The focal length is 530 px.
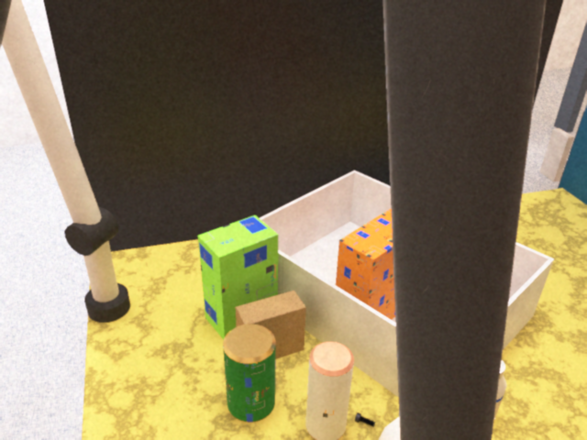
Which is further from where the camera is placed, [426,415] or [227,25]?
[227,25]

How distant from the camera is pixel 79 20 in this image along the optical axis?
95.7cm

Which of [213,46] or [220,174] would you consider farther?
[220,174]

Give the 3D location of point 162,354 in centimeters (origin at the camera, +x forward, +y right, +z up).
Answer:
(80.1, -19.7, -20.3)

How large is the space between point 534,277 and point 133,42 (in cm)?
81.1

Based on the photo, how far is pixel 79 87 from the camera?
1018mm

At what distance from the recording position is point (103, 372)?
0.77m

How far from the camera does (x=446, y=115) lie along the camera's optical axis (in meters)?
0.22

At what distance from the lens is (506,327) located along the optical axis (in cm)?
77.9

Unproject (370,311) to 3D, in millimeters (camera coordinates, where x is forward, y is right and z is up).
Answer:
(718, 104, -124)

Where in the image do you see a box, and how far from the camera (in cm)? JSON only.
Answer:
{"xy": [278, 320], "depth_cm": 75.5}

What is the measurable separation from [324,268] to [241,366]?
14.55 inches

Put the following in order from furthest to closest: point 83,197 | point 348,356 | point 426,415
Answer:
point 83,197
point 348,356
point 426,415

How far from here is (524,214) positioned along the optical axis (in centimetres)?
115.8

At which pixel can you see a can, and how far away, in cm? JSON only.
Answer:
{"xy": [249, 372], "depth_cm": 64.8}

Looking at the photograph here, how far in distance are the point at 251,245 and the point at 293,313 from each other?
115 millimetres

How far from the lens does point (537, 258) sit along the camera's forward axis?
0.84 metres

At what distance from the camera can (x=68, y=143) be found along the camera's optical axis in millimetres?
717

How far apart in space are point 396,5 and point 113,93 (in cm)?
93.1
